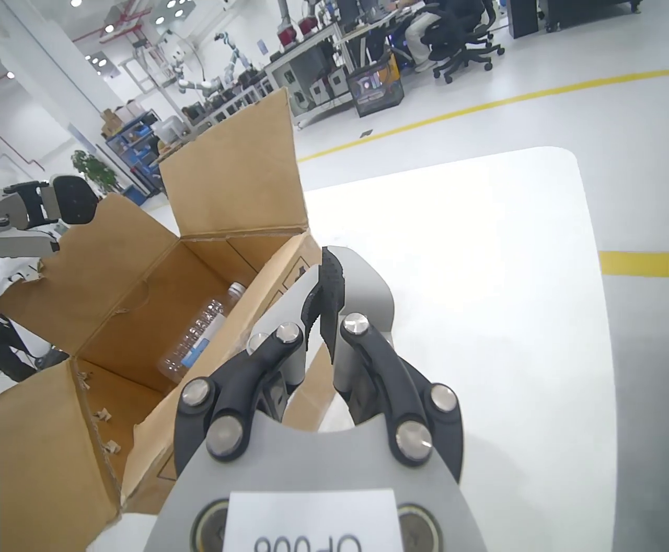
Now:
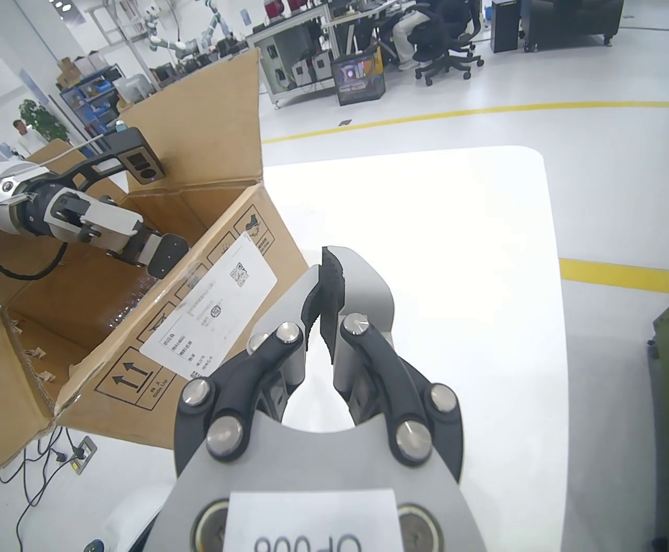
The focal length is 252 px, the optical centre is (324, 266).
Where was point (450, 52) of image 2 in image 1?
[467, 46]
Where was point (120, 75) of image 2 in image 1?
[156, 119]
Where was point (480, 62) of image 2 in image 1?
[500, 51]
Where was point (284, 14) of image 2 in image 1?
[297, 39]
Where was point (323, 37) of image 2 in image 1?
[336, 54]
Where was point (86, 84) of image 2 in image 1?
[127, 131]
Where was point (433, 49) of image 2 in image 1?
[449, 46]
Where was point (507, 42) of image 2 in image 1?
[527, 25]
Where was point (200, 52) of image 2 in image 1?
[225, 88]
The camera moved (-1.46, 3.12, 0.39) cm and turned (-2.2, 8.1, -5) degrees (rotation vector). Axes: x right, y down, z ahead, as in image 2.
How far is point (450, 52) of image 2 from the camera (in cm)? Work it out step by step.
In image 1: (467, 46)
Lens distortion: too large to triangulate
Depth ≈ 232.2 cm
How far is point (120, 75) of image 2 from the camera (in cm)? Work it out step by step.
In image 1: (156, 119)
Lens distortion: too large to triangulate
Depth ≈ 399.5 cm
